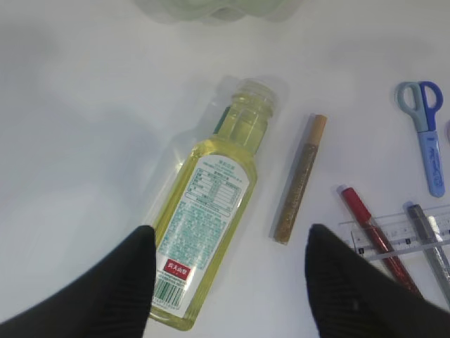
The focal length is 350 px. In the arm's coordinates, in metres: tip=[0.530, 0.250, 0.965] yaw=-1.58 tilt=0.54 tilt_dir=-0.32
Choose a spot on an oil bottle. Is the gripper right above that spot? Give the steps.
Oil bottle: at (211, 225)
Spot straight below the gripper: (195, 226)
Offset right in the picture ~ 0.012 m
Offset up in the picture ~ 0.001 m
Picture right, in the arm's axes = (cos(yaw), sin(yaw)) = (cos(-1.58), sin(-1.58)) = (-0.009, -1.000)
Picture up, in the arm's axes = (-sin(yaw), cos(yaw)) = (1.000, -0.009)
Move = offset right * picture right + offset up * picture up = 0.012 * (-0.009, -1.000) + 0.001 * (1.000, -0.009) = (0.001, -0.012) m
New position = tip + move = (0.530, 0.250) + (0.001, -0.012) = (0.531, 0.238) m
Length of the move = sqrt(0.001**2 + (-0.012)**2) = 0.012 m
Lined up (within 0.02 m)? 0.012 < 0.02, so yes
